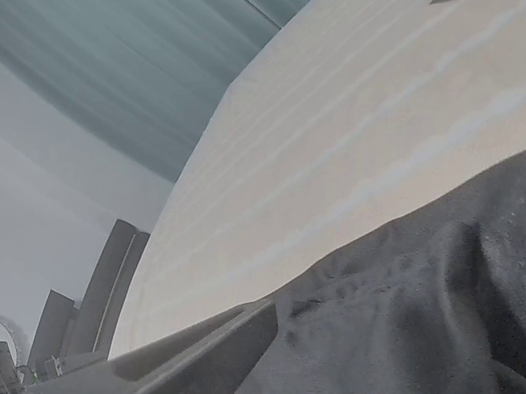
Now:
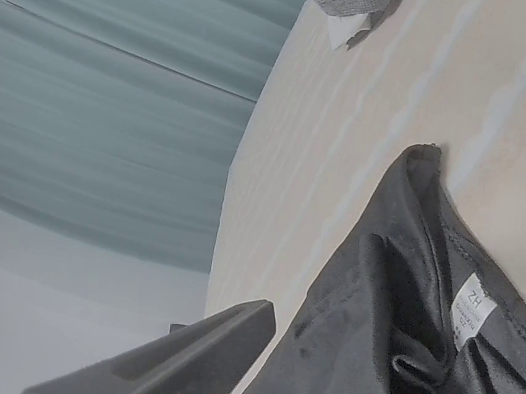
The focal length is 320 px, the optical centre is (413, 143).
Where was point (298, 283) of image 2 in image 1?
[298, 240]
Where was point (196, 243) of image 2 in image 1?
[169, 149]
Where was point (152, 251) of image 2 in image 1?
[124, 142]
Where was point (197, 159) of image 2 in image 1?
[200, 66]
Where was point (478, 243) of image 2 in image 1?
out of view
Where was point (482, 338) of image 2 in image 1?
out of view
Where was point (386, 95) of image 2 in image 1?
[490, 65]
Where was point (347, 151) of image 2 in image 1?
[415, 111]
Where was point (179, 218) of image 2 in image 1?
[162, 118]
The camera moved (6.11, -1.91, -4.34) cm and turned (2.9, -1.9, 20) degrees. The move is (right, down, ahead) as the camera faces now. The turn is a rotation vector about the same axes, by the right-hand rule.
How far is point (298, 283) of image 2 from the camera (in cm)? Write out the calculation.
Same point in image 1: (298, 240)
Lens distortion: too large to triangulate
Depth ≈ 28.2 cm
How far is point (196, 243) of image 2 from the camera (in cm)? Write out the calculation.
Same point in image 1: (169, 149)
Lens distortion: too large to triangulate
Depth ≈ 196.9 cm
